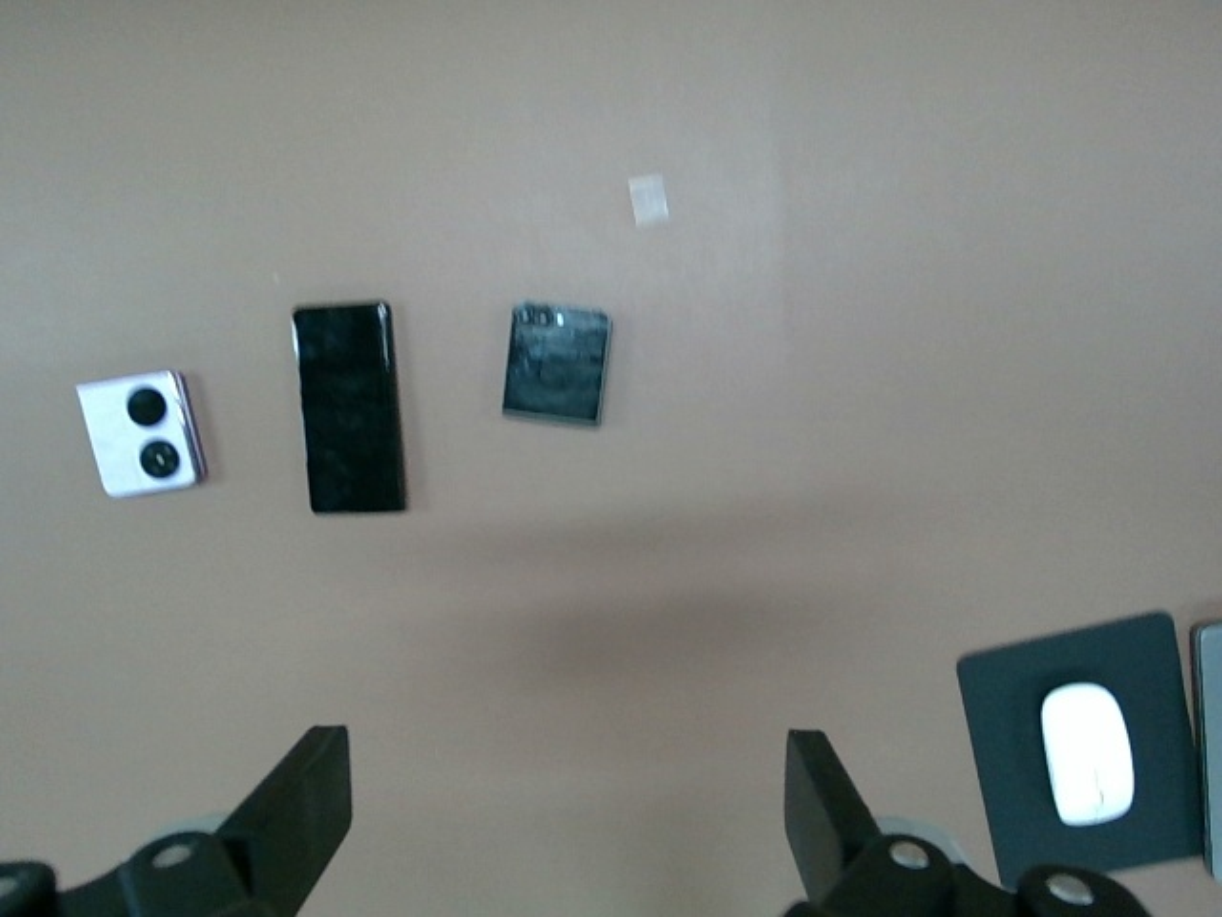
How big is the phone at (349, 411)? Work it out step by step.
True size ≈ 15.2 cm
Edges: (340, 305), (358, 510)
Apparent size = √((358 - 340)² + (510 - 305)²) = 206 px
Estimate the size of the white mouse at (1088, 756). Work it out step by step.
True size ≈ 11.0 cm
Edges: (1077, 682), (1099, 823)
Apparent size = √((1099 - 1077)² + (823 - 682)²) = 143 px
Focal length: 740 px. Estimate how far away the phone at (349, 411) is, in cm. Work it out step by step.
Distance from the camera = focal length × true size / apparent size = 740 × 15.2 / 206 = 54.6 cm
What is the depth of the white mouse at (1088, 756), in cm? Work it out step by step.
Distance from the camera = focal length × true size / apparent size = 740 × 11.0 / 143 = 56.9 cm
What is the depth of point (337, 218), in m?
0.535
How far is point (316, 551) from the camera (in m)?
0.574
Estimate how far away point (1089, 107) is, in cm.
49.8
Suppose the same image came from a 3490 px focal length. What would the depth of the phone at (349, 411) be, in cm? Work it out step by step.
Distance from the camera = focal length × true size / apparent size = 3490 × 15.2 / 206 = 257.5 cm
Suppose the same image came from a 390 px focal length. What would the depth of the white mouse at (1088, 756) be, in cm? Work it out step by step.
Distance from the camera = focal length × true size / apparent size = 390 × 11.0 / 143 = 30.0 cm
